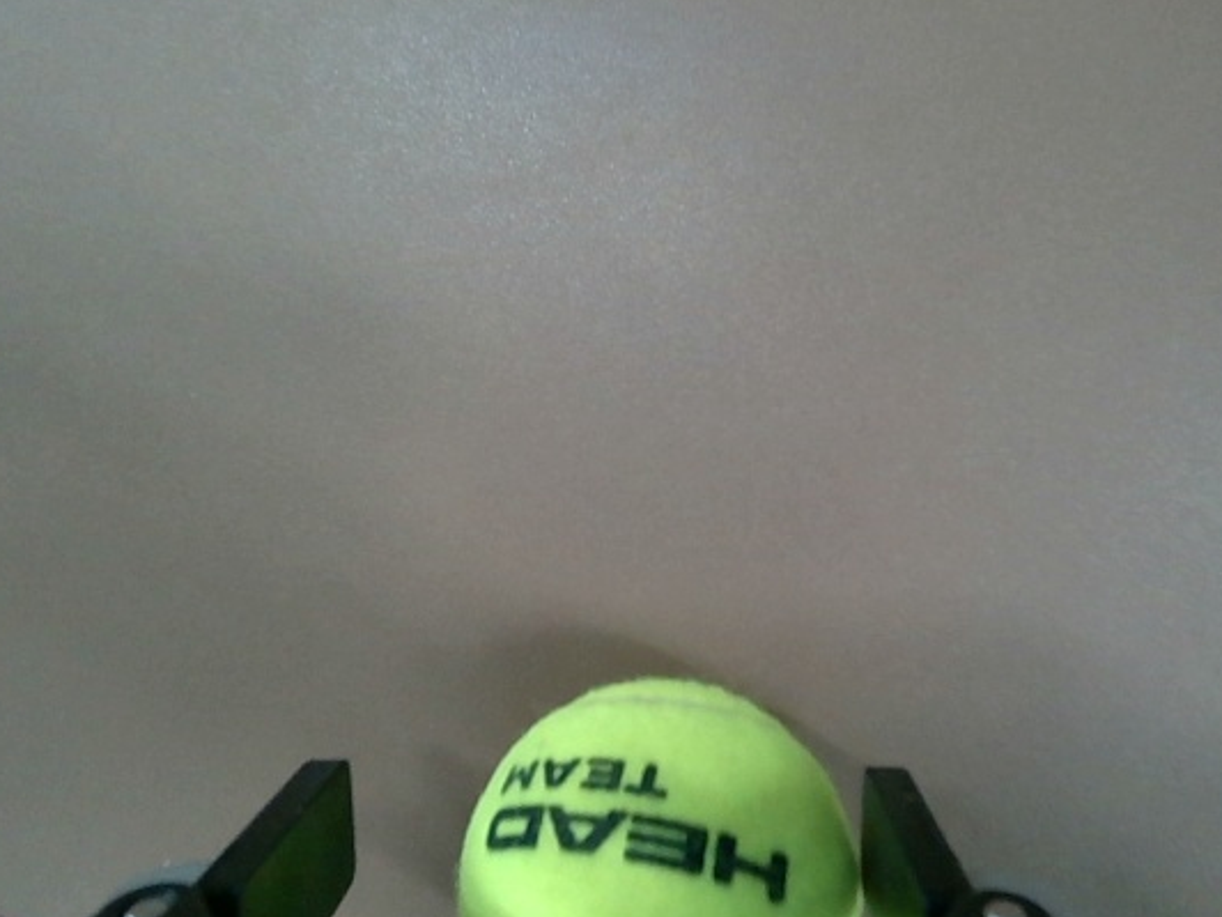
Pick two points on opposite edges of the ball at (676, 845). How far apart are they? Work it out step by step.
Physical span ~ 6.3 cm
Edge pixels: (465, 845), (851, 845)
Span in the image = 851 - 465 = 386 px
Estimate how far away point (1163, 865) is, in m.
0.178
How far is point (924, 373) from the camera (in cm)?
17.9
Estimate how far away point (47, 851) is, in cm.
19.2
